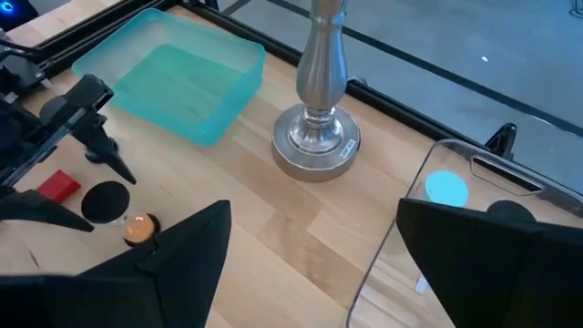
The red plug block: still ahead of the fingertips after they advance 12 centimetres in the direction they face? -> Yes
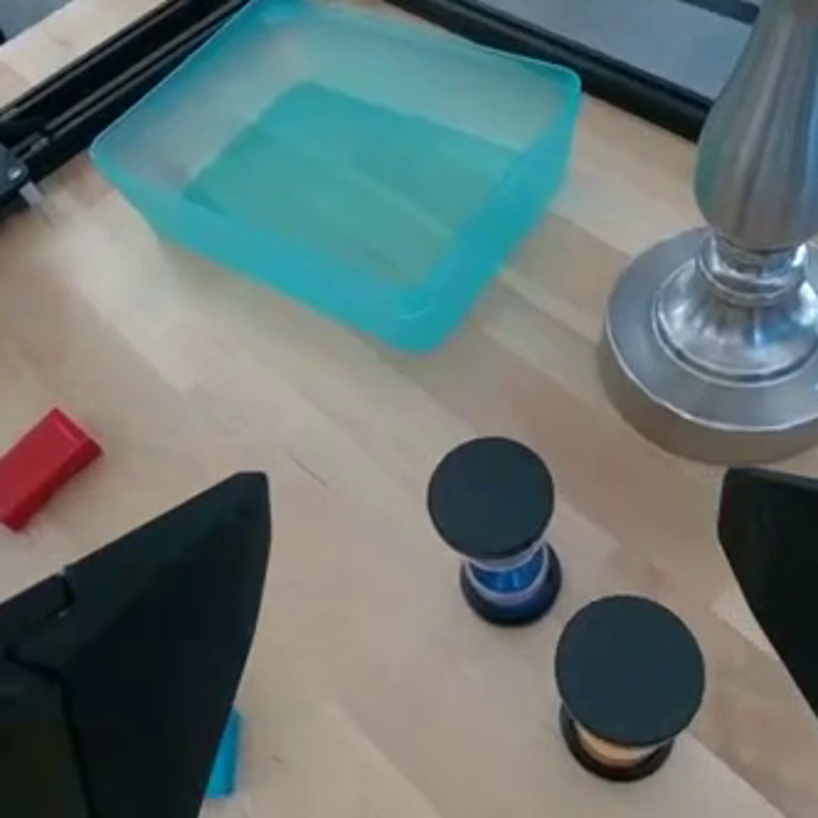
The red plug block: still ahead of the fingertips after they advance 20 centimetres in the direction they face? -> Yes
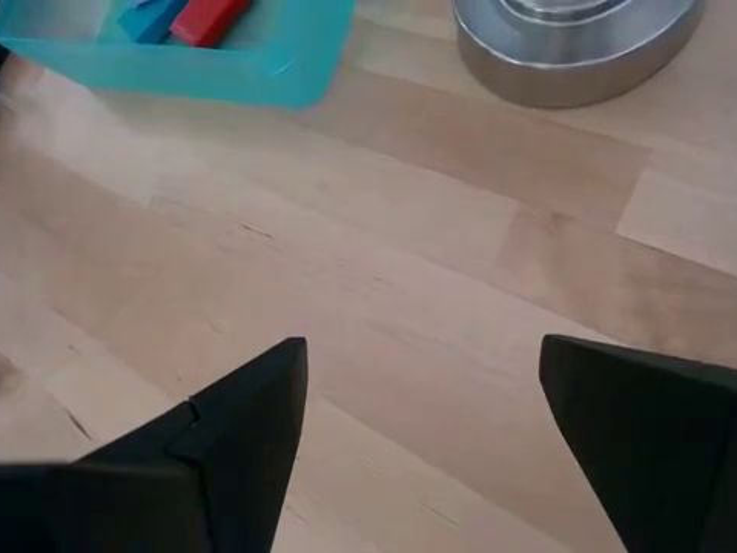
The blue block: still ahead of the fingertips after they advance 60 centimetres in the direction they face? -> No
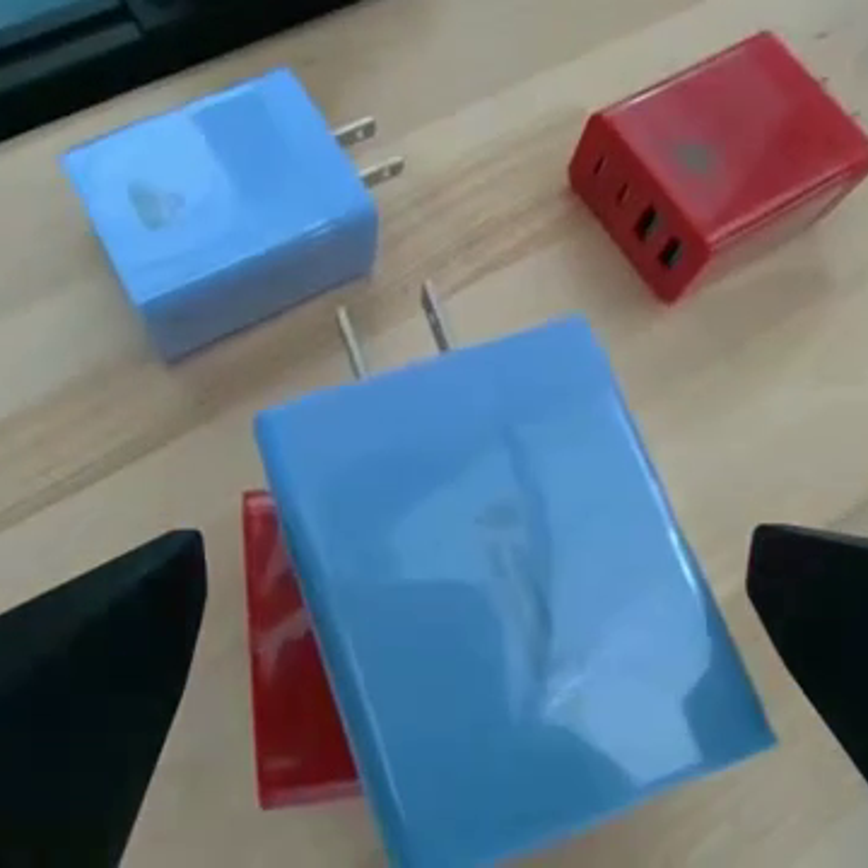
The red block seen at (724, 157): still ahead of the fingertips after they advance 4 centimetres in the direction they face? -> Yes
